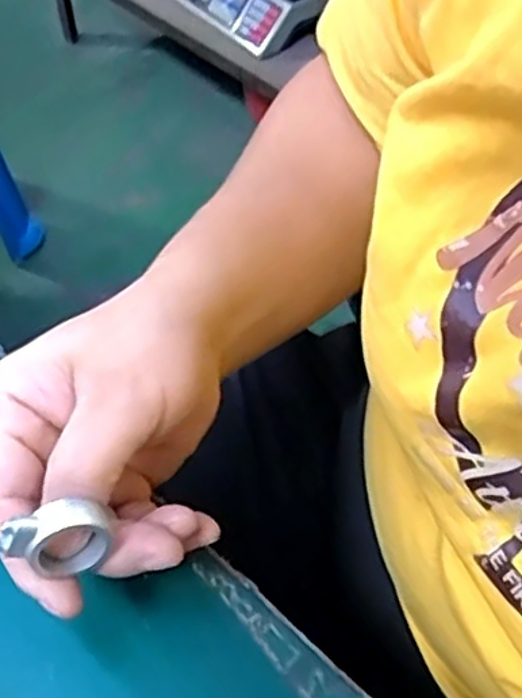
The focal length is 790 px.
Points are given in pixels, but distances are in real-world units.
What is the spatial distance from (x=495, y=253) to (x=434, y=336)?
0.029 meters

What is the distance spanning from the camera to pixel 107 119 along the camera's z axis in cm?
175.7

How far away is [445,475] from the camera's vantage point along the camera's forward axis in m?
0.255

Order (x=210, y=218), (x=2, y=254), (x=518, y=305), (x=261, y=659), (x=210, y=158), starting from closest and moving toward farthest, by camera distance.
(x=518, y=305) → (x=261, y=659) → (x=210, y=218) → (x=2, y=254) → (x=210, y=158)

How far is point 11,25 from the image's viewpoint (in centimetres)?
189.9

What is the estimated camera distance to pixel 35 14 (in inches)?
75.79

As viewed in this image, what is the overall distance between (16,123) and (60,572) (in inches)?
65.59

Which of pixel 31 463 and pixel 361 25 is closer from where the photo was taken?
pixel 31 463

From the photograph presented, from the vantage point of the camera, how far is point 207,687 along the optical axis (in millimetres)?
253

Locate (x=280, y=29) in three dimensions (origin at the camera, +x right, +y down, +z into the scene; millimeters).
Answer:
(30, -551, 1455)

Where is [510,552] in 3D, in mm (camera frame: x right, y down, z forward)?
(74, 61, 237)

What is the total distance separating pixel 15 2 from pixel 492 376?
2017 mm

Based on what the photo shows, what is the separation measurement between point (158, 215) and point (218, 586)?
1401 millimetres

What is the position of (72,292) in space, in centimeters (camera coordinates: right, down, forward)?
(-36.3, -10.7, 151.3)

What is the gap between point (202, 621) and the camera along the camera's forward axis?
269mm

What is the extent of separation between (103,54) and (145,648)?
5.897 feet

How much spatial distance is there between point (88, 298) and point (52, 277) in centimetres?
8.3

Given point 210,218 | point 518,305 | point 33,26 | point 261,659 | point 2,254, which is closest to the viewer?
point 518,305

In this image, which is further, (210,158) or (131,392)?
(210,158)

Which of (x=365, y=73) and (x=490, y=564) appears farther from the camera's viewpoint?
(x=365, y=73)

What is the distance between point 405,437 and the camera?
10.53 inches

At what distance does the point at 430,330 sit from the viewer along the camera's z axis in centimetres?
24.8

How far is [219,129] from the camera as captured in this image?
1.731 m
